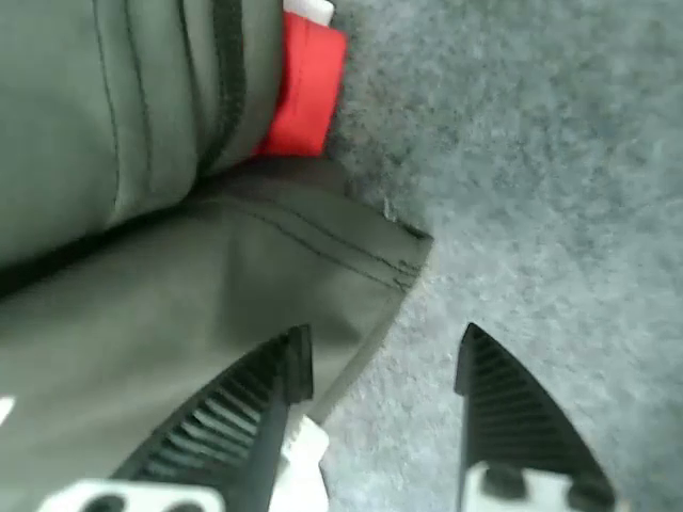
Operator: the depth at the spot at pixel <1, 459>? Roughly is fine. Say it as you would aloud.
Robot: ten centimetres
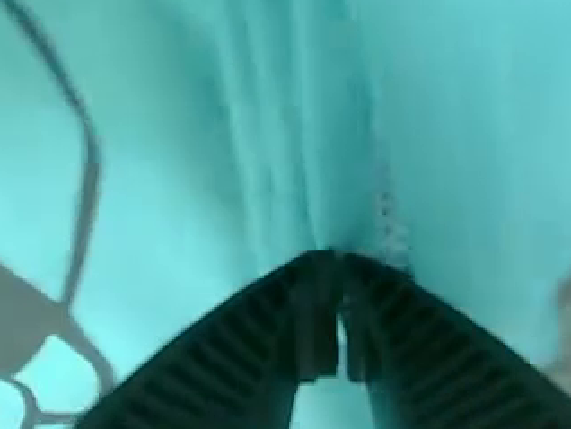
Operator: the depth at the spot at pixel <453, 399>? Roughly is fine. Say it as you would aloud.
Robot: ten centimetres
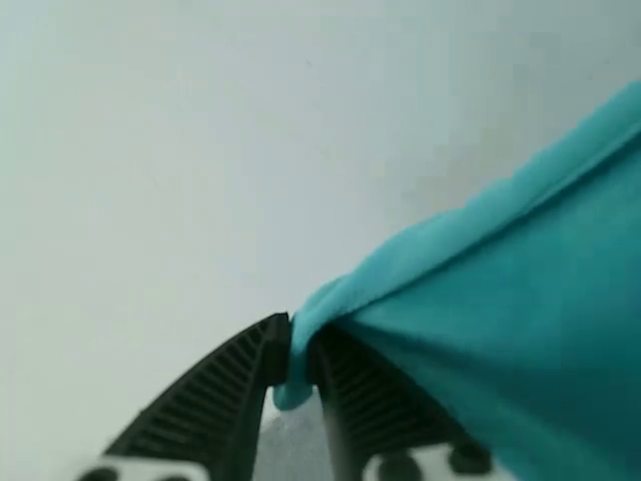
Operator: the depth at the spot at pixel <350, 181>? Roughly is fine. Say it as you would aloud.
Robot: twenty-eight centimetres
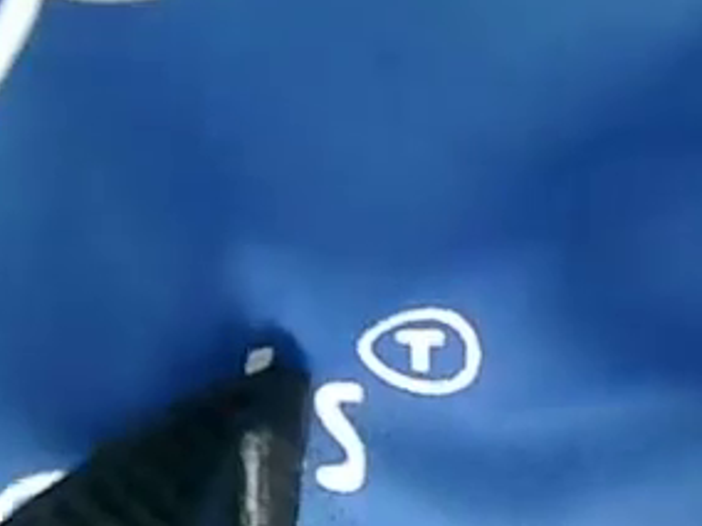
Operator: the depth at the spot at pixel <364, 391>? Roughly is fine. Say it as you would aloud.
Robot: thirteen centimetres
